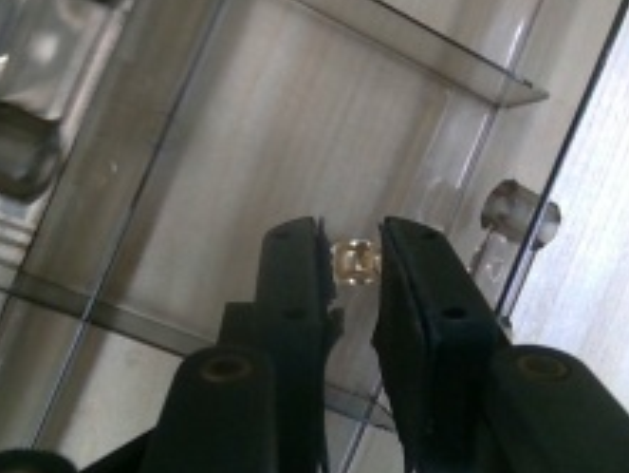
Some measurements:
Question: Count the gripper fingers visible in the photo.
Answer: Two

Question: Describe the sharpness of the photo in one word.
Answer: Blurry

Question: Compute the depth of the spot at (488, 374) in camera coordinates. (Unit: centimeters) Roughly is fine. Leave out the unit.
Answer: 7

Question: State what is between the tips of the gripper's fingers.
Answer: A small, shiny, gold-coloured object is between the fingertips.

